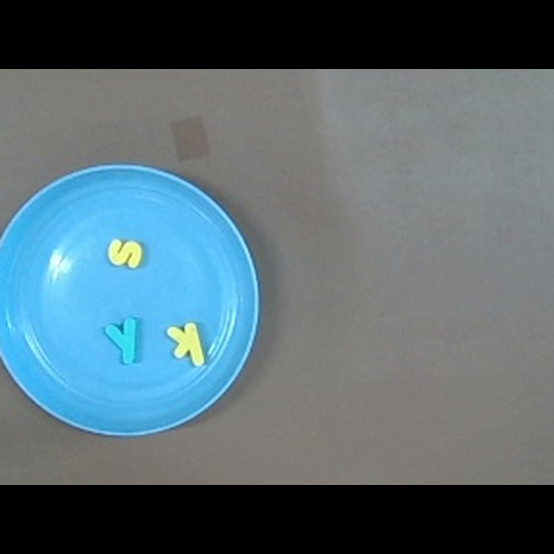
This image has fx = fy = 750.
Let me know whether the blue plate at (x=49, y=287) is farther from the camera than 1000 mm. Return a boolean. False
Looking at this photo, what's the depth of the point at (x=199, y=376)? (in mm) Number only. 560
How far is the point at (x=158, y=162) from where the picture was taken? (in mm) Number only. 565
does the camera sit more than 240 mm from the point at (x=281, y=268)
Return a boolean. True
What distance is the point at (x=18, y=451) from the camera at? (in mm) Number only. 565
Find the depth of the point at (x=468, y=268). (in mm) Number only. 574
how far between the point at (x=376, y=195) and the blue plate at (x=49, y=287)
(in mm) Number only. 255
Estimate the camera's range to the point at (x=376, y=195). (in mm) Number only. 570
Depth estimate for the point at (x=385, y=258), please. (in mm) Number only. 572
